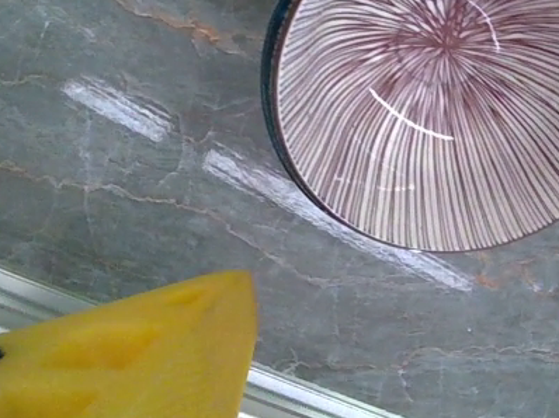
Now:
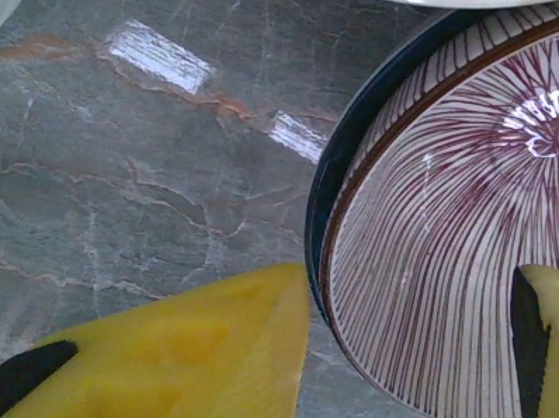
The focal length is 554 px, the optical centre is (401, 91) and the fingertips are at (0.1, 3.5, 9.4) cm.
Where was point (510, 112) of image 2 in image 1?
[409, 20]
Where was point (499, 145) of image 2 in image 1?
[404, 46]
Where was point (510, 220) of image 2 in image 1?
[416, 111]
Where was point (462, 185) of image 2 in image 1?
[378, 79]
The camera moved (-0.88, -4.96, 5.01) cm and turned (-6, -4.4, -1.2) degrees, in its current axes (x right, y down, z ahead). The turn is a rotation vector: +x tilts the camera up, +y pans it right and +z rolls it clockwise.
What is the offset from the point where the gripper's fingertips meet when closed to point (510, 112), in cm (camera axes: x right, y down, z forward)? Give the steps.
In image 1: (409, 20)
Lens distortion: small
Without the rotation = (409, 20) rotated by (6, 4.4, 1.2) degrees = (454, -40)
Shift in y = -40 − 112 = -152 px
Pixels from centre = -40 − 91 = -131 px
Depth = (focal length × move down − pixels from centre × move ahead) ÷ shift = (554 × (-4.96) − (-131) × 5.01) ÷ (-152) = (-2747.84 − (-656.31)) ÷ (-152) = -2091.53 ÷ (-152) = 13.8 cm
Right of the camera = (x − centre x) × depth ÷ focal length = (510 − 401) × 13.8 ÷ 554 = 2.7 cm
Down from the camera = (y − centre y) × depth ÷ focal length = (112 − 91) × 13.8 ÷ 554 = 0.5 cm
From the fingertips = (right, down, depth) − fingertips = (2.7, 0.5, 13.8) − (0.1, 3.5, 9.4) = (2.6, -3.0, 4.4) cm
Between the fingers? no
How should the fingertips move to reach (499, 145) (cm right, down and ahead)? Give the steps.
In image 1: (404, 46)
Lens distortion: small
Without the rotation = (404, 46) rotated by (6, 4.4, 1.2) degrees = (449, -13)
Shift in y = -13 − 145 = -158 px
Pixels from centre = -13 − 91 = -104 px
Depth = (focal length × move down − pixels from centre × move ahead) ÷ shift = (554 × (-4.96) − (-104) × 5.01) ÷ (-158) = (-2747.84 − (-521.04)) ÷ (-158) = -2226.8 ÷ (-158) = 14.1 cm
Right of the camera = (x − centre x) × depth ÷ focal length = (499 − 401) × 14.1 ÷ 554 = 2.5 cm
Down from the camera = (y − centre y) × depth ÷ focal length = (145 − 91) × 14.1 ÷ 554 = 1.4 cm
From the fingertips = (right, down, depth) − fingertips = (2.5, 1.4, 14.1) − (0.1, 3.5, 9.4) = (2.4, -2.1, 4.7) cm
Between the fingers? no
